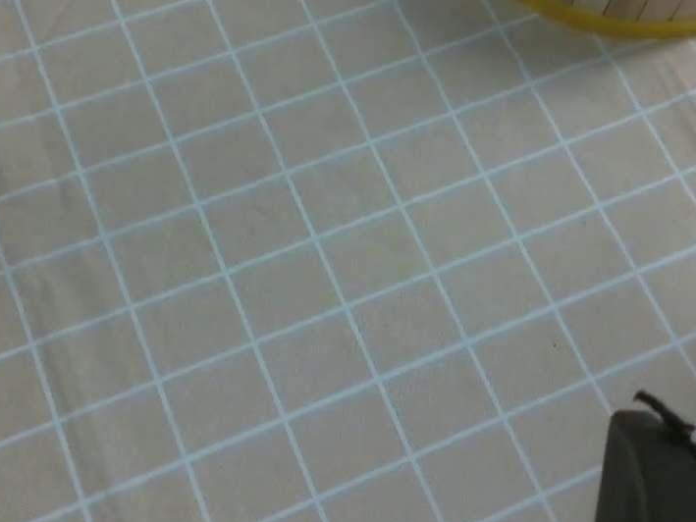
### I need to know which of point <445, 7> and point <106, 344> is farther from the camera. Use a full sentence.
Of point <445, 7> and point <106, 344>, the more distant from the viewpoint is point <445, 7>.

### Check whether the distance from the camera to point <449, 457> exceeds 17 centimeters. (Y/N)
Y

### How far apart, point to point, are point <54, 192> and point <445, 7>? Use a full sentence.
Going straight from point <54, 192> to point <445, 7> covers 24 centimeters.

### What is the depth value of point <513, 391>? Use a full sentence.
From the lens, point <513, 391> is about 43 centimeters away.

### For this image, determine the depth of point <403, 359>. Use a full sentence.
The distance from the camera to point <403, 359> is 43 centimeters.

